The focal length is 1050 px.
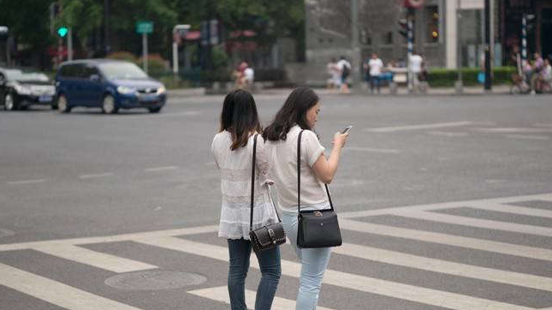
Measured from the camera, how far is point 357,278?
29.0 ft

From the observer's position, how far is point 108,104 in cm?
3451

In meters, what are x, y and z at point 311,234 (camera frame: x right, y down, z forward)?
(0.21, 0.47, 6.26)

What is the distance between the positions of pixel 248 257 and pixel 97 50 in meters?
56.6

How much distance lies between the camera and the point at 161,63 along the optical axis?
180 ft

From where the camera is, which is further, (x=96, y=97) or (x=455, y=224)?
(x=96, y=97)

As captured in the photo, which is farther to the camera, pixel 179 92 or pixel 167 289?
pixel 179 92

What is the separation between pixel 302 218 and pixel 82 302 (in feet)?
8.45

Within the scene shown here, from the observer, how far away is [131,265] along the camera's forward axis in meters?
9.62

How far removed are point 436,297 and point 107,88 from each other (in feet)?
90.1

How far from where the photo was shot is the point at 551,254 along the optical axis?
977 centimetres

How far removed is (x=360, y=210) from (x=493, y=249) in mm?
2997

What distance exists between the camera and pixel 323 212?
6.38 meters

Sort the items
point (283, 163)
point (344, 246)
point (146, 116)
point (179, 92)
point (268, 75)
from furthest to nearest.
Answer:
point (268, 75), point (179, 92), point (146, 116), point (344, 246), point (283, 163)

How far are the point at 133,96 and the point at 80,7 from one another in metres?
20.6

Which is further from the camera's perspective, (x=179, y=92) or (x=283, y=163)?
(x=179, y=92)

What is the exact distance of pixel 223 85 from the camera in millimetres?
58007

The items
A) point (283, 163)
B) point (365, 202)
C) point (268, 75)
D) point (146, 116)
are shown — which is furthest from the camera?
point (268, 75)

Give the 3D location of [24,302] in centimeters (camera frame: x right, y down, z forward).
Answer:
(-195, 114, 813)

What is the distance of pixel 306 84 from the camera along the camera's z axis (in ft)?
204

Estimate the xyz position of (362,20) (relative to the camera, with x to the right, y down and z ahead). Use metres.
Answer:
(4.77, -7.39, 57.94)

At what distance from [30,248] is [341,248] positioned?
3.16 meters

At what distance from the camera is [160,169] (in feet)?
57.3
